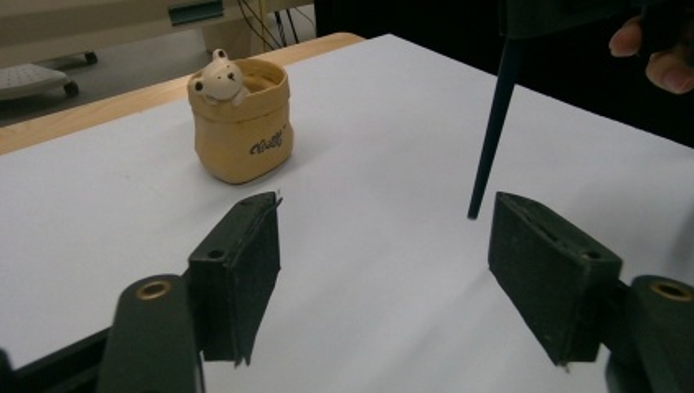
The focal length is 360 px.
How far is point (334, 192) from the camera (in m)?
0.299
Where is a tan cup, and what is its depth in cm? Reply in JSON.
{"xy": [244, 133], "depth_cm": 27.0}
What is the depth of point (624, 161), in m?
0.349
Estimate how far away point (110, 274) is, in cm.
23.1
